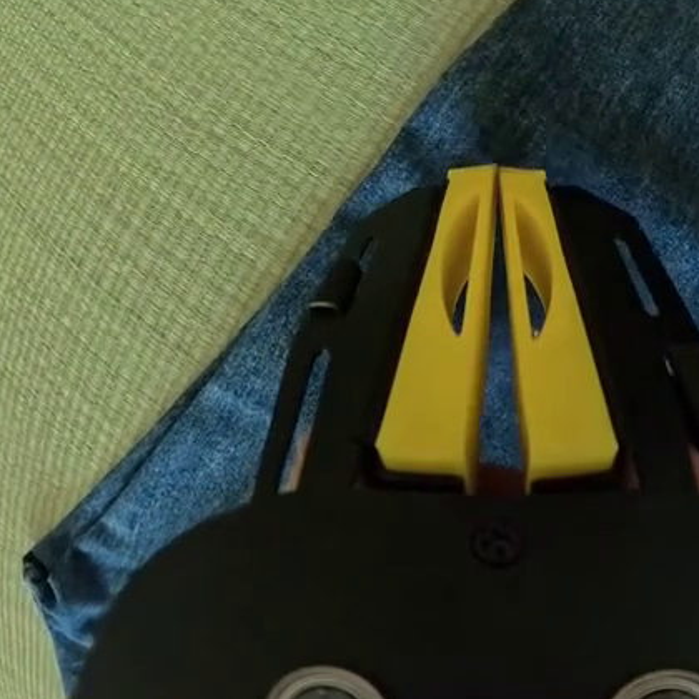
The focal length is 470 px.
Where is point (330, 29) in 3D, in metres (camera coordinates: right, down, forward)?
(-0.022, -0.185, 0.238)

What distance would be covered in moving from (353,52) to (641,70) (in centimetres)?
17.4

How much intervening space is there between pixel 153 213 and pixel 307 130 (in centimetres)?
11.2

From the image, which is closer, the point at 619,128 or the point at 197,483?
the point at 619,128

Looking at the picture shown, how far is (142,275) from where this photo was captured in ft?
0.966

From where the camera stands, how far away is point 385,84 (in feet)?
0.789

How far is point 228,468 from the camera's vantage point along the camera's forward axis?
0.284m

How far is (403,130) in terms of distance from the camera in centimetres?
22.6

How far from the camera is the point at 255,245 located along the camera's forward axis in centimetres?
27.7

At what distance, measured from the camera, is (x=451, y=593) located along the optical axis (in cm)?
5.4

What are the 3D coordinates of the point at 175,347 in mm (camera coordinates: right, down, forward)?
(-110, 3, 301)

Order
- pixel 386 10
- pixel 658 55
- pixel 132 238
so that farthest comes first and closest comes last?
pixel 132 238 → pixel 386 10 → pixel 658 55

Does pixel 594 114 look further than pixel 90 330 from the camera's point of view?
No

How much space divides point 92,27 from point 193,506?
12.65 inches

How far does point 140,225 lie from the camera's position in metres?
0.287

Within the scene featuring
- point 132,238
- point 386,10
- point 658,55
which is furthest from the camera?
point 132,238

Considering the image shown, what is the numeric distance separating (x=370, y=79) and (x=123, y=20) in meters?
0.187

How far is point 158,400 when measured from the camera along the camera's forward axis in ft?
1.024

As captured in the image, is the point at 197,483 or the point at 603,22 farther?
the point at 197,483

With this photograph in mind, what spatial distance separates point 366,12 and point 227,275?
0.179m

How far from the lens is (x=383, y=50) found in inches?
9.27

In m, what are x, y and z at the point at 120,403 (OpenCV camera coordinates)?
(-0.157, 0.045, 0.320)

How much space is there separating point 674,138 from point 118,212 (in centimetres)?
34.7
